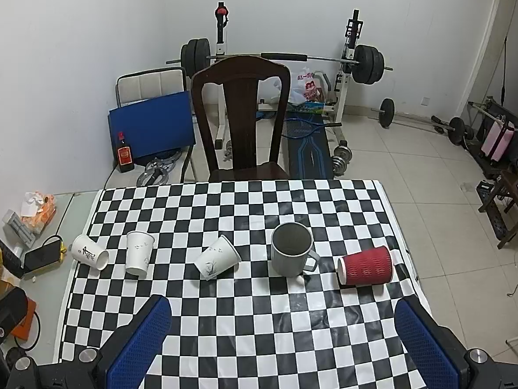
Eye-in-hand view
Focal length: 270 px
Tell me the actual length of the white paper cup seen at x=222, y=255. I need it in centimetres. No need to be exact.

approximately 9 centimeters

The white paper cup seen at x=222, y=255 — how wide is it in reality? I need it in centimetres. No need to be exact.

approximately 6 centimeters

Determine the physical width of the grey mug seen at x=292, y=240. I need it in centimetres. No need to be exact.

approximately 9 centimeters

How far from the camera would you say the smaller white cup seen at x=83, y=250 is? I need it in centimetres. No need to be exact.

approximately 51 centimeters

